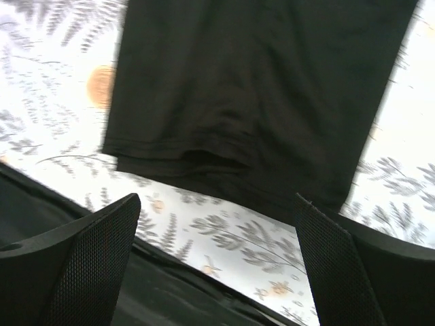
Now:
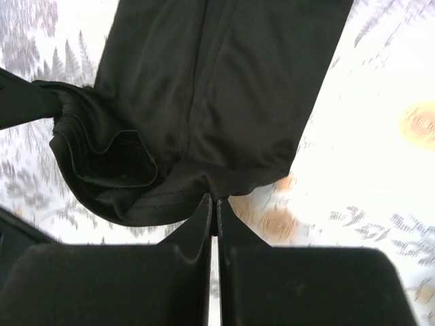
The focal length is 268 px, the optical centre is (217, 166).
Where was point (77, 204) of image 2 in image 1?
[73, 149]
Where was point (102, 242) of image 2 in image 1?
[104, 194]
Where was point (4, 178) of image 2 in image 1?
out of view
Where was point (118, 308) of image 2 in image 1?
on the gripper
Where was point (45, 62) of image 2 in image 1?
out of view
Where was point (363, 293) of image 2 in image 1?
on the gripper
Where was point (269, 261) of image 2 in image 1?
on the gripper
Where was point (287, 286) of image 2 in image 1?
on the gripper
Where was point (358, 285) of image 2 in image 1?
on the gripper
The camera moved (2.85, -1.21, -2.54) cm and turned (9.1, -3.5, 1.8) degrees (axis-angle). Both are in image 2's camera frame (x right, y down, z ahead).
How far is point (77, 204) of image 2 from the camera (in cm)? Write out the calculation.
Match in image 1: (73, 149)
Lens distortion: small
Corrected for the turn = (73, 149) rotated by (-9.1, 3.5, -1.8) degrees = (93, 196)
Disparity in x = 93 - 77 = 16 px
Pixels from centre = 93 - 217 = -124 px
Depth = (focal length * move right - pixels from centre * move ahead) / disparity = (268 * 2.85 - (-124) * (-2.54)) / 16 = (763.8 - 314.96) / 16 = 448.84 / 16 = 28.1 cm
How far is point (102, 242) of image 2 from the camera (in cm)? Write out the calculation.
Match in image 1: (104, 194)
Lens distortion: small
Corrected for the turn = (104, 194) rotated by (-9.1, 3.5, -1.8) degrees = (121, 240)
Disparity in x = 121 - 102 = 19 px
Pixels from centre = 121 - 217 = -96 px
Depth = (focal length * move right - pixels from centre * move ahead) / disparity = (268 * 2.85 - (-96) * (-2.54)) / 19 = (763.8 - 243.84) / 19 = 519.96 / 19 = 27.4 cm
